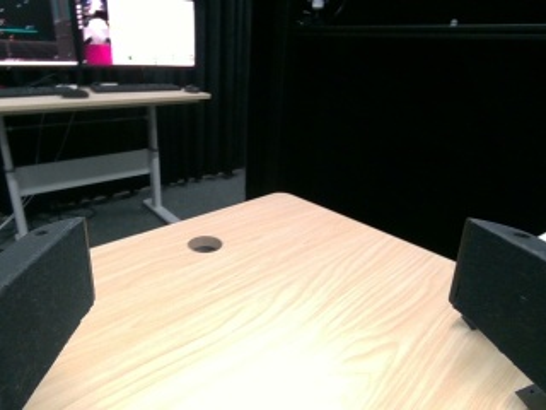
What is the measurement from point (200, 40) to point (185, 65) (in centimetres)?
40.1

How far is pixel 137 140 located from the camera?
224.3 cm

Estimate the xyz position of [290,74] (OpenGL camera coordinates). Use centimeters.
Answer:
(7.5, 57.2, -163.5)

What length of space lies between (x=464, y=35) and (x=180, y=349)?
118.4 cm

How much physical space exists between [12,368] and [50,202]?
244.1 cm

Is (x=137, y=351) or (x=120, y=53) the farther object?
(x=120, y=53)

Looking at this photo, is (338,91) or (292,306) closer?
(292,306)

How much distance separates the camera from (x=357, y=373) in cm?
34.2

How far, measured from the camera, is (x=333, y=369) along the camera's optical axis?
343mm

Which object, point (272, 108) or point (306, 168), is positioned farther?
point (306, 168)

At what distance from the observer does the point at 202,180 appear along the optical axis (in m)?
2.78

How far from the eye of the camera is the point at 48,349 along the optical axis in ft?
0.23

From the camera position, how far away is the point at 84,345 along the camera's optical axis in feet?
1.11

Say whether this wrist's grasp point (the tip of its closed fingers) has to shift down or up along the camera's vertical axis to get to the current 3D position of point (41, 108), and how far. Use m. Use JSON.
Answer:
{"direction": "up", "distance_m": 0.382}

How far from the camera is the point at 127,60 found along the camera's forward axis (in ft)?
6.10

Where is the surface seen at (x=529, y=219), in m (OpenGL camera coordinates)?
(0.733, -0.041, -1.128)

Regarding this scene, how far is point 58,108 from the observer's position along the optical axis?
4.584 ft

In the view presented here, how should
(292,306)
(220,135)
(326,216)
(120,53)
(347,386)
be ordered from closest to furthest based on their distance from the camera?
(347,386) → (292,306) → (326,216) → (120,53) → (220,135)

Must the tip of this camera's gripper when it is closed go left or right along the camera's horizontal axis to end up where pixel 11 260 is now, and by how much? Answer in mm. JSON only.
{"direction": "left", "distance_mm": 47}

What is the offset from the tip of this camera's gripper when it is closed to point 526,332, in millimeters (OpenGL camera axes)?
(51, -18, 36)

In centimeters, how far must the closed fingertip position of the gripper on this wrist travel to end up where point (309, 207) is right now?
57.8

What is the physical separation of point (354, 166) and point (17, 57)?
5.154ft

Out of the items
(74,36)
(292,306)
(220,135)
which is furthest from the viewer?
(220,135)

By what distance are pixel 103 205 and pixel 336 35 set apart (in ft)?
5.56

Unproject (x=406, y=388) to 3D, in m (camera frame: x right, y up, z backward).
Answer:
(0.116, -0.160, -0.332)

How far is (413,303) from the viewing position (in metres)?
0.45

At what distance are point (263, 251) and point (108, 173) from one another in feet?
5.73
